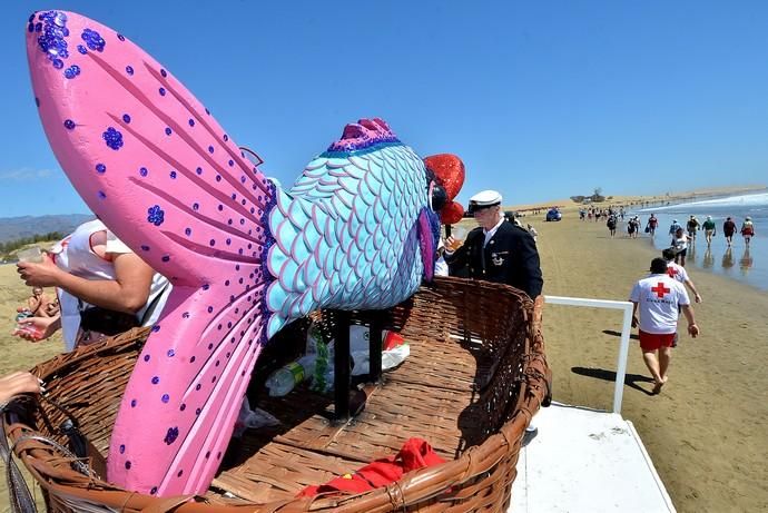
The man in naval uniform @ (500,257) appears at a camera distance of 4.06 m.
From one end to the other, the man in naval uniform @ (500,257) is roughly 1.82 m.
